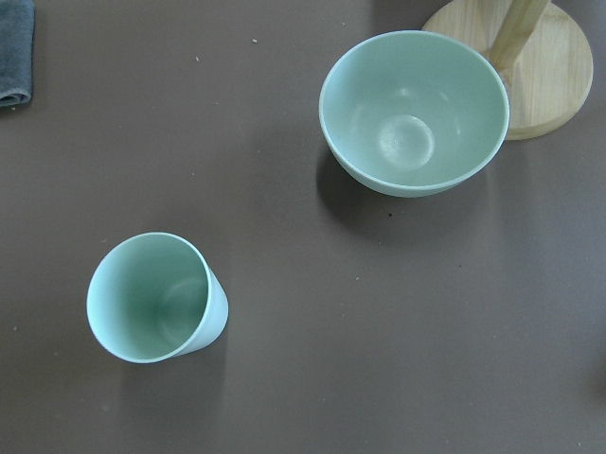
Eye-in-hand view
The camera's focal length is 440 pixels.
I need to know which is nearer the camera, the spot at pixel (25, 153) or the spot at pixel (88, 432).
the spot at pixel (88, 432)
I need to know which is nearer the camera, the spot at pixel (28, 263) or the spot at pixel (481, 382).
the spot at pixel (481, 382)
Depth estimate for the spot at pixel (426, 272), please. Use centimetres.
33.4 cm
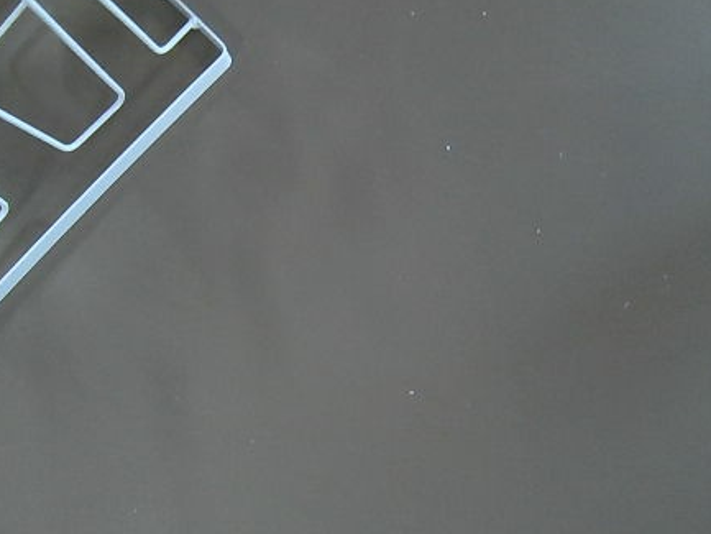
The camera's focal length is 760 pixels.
Depth estimate for the spot at pixel (165, 314), please. Use centimetres.
41.2 cm
